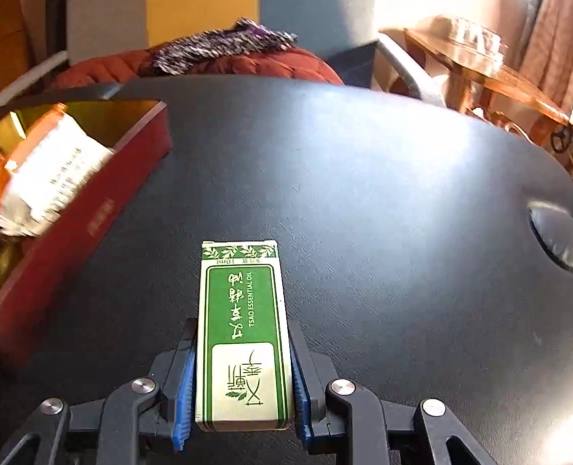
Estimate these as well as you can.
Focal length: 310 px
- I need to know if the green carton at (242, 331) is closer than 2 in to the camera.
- No.
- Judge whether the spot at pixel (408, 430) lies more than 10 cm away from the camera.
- No.
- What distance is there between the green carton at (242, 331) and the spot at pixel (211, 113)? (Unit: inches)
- 13.3 in.
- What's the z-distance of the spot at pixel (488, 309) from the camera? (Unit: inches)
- 8.1 in.
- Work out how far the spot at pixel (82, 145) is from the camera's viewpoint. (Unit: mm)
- 176 mm.
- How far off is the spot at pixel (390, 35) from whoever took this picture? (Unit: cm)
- 105.0 cm.
